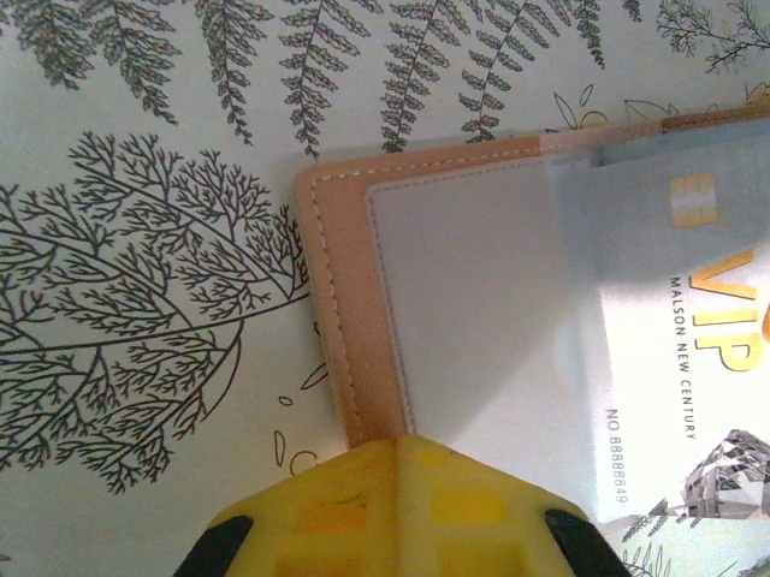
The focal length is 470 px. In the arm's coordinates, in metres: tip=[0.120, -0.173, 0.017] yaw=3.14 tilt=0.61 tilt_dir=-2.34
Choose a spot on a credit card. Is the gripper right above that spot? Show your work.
Credit card: at (686, 361)
Where the gripper would land: (384, 450)
Offset right in the image ≈ 0.069 m
Offset up in the image ≈ 0.016 m
Image right, in the arm's axes = (cos(yaw), sin(yaw)) = (cos(3.14), sin(3.14)) = (-1.000, 0.002)
Image up, in the arm's axes = (-sin(yaw), cos(yaw)) = (-0.002, -1.000)
Move = offset right × image right + offset up × image up = 0.069 × (-1.000, 0.002) + 0.016 × (-0.002, -1.000) = (-0.069, -0.016) m
Target = tip + move = (0.120, -0.173) + (-0.069, -0.016) = (0.051, -0.189) m
Length of the move = √((-0.069)² + (-0.016)²) = 0.071 m
Lined up (within 0.02 m)? 0.071 ≥ 0.02, so no
